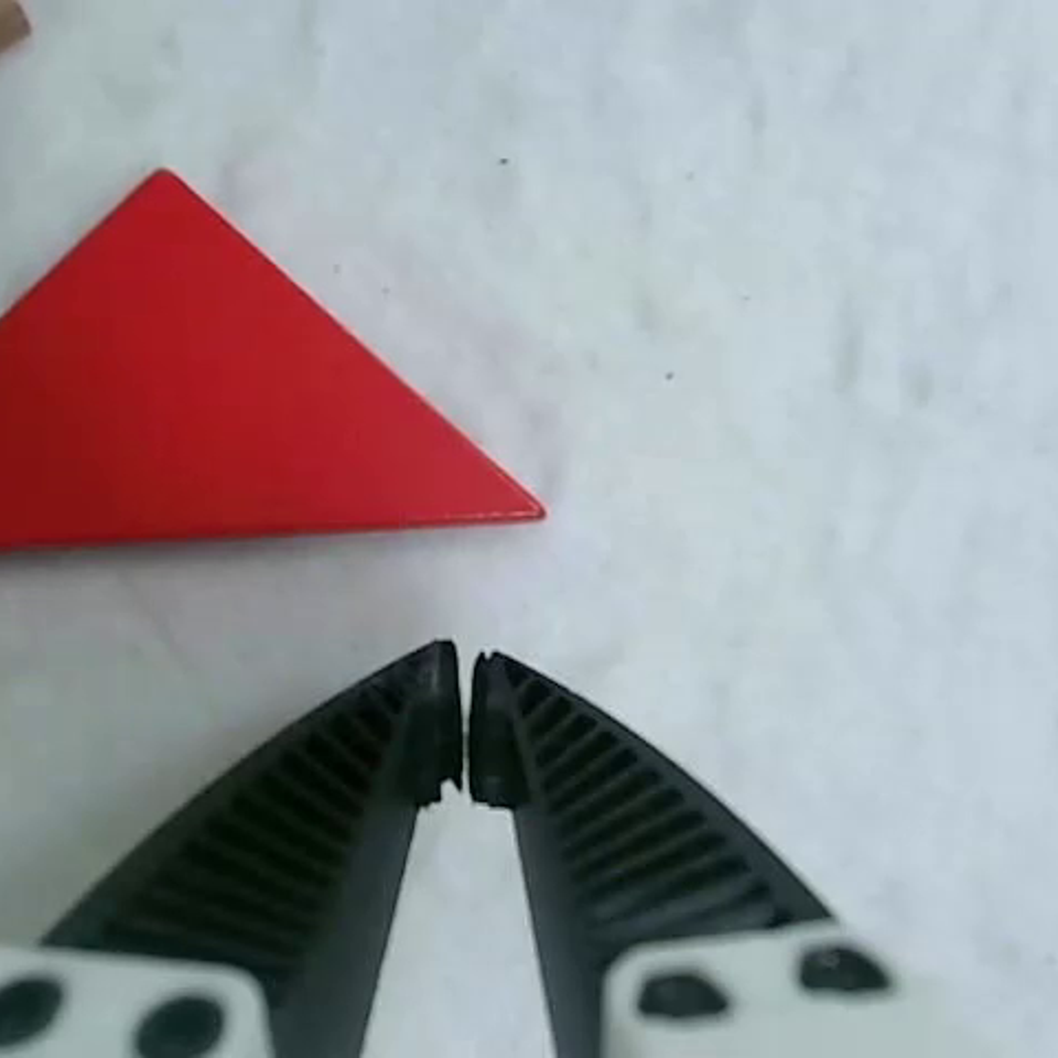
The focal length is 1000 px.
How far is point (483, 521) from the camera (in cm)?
13.6
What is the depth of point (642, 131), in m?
0.149
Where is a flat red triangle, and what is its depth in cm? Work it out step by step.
Pixel: (166, 397)
Endpoints: (152, 175), (172, 540)
Span in pixels = sqrt((172 - 152)^2 + (540 - 175)^2) = 366 px
Physical span: about 4.9 cm
Distance from the camera = focal length * physical span / span in pixels = 1000 * 4.9 / 366 = 13.4 cm
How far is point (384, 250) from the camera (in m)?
0.142
